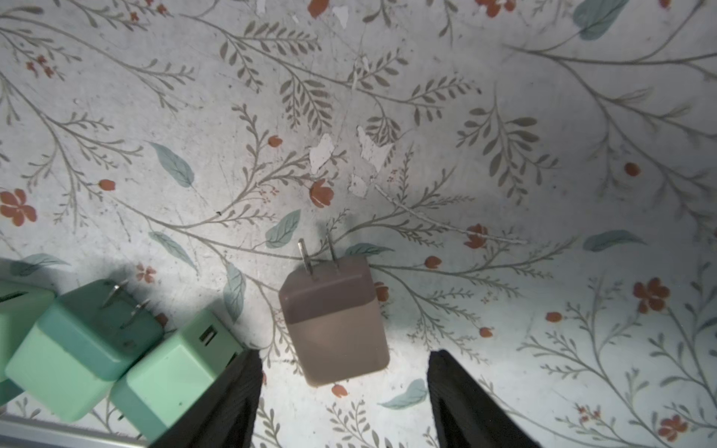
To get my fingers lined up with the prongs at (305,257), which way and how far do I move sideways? left 23 mm
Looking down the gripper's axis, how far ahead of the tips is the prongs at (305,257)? approximately 44 mm
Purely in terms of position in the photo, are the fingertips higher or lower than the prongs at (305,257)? lower
